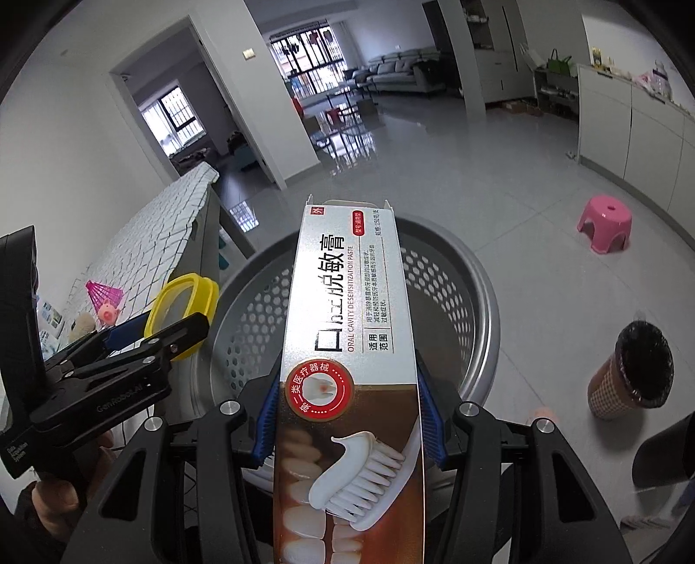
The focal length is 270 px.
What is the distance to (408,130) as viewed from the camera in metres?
2.377

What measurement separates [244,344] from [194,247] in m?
0.257

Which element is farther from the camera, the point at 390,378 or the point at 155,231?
the point at 155,231

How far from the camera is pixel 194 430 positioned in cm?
6.6

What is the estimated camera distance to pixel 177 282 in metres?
0.187

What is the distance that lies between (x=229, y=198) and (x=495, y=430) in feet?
10.537

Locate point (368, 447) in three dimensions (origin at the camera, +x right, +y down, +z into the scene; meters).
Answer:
(0.007, 0.053, 0.084)

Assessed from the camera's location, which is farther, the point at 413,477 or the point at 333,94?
the point at 333,94

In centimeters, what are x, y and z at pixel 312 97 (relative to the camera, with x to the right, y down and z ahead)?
(-79.3, -438.6, 464.4)

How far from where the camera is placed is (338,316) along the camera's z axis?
110 millimetres

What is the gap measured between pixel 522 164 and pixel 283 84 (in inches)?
76.59

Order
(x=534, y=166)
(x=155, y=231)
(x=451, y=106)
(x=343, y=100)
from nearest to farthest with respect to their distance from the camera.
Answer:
(x=155, y=231) < (x=534, y=166) < (x=451, y=106) < (x=343, y=100)

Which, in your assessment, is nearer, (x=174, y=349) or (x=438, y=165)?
(x=174, y=349)

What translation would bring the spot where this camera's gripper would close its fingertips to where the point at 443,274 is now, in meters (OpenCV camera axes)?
(0.085, -0.056, 0.104)

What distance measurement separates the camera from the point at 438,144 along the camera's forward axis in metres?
1.965

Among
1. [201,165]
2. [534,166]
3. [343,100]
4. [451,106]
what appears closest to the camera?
[201,165]

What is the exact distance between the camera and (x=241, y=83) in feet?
4.836

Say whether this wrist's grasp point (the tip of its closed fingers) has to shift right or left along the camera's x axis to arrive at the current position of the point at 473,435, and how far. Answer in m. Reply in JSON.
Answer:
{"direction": "right", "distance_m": 0.035}

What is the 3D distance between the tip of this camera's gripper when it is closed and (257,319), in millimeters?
203

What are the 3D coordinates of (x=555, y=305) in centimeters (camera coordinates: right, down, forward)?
(81.0, 3.6, 82.1)

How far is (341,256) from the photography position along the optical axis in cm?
12.8

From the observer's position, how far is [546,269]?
926 mm

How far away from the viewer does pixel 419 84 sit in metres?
3.041

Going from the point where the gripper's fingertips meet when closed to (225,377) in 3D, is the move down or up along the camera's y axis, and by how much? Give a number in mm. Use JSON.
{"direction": "down", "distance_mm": 45}

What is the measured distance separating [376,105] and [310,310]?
15.771ft

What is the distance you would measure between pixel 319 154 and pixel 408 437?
2.999 m

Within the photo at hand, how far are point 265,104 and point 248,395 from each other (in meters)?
2.345
